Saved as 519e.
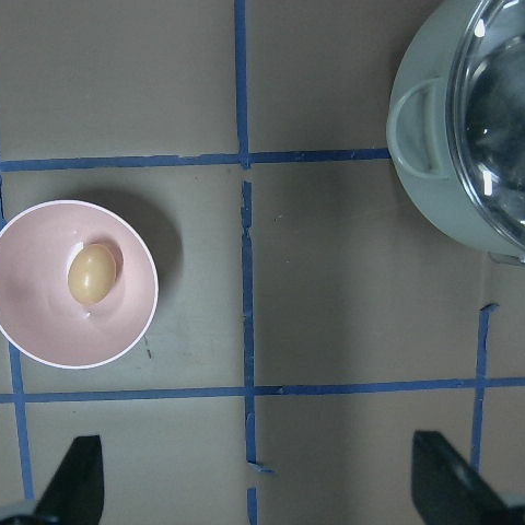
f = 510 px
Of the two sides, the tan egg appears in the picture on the left.
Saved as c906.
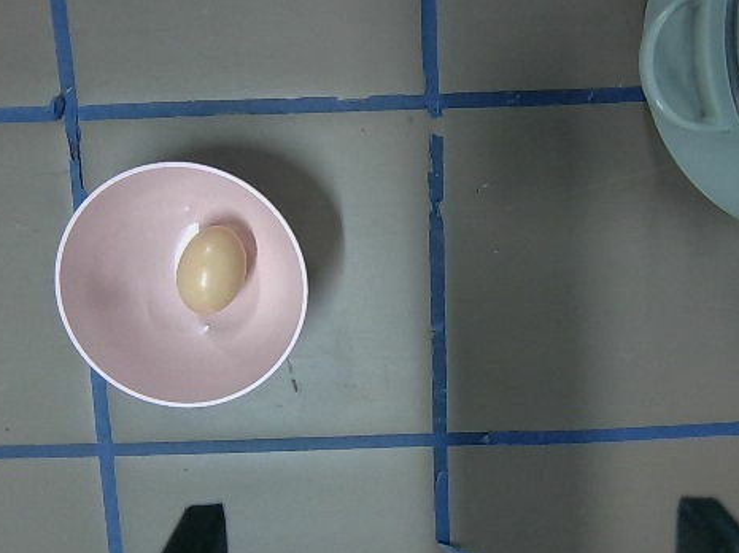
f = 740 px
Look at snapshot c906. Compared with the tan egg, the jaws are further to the right in the image.
